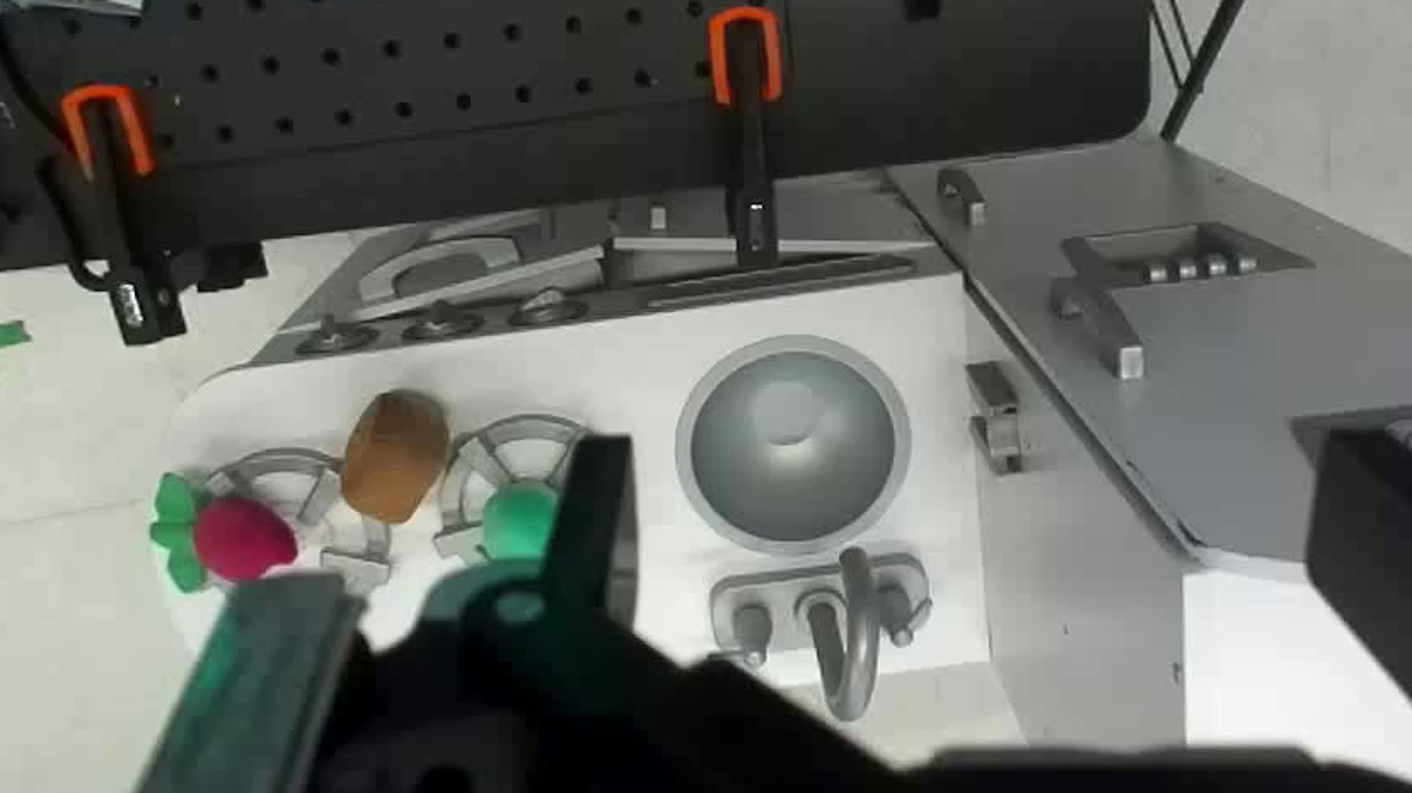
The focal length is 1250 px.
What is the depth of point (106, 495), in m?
1.40
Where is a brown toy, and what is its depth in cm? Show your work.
Location: (396, 444)
Endpoints: (368, 516), (422, 394)
Apparent span = √((422 − 368)² + (516 − 394)²) = 133 px
Real span ≈ 8.6 cm
Distance from the camera = focal length × real span / apparent span = 1250 × 8.6 / 133 = 80.8 cm
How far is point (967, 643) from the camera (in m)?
0.91
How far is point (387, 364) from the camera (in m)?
0.84
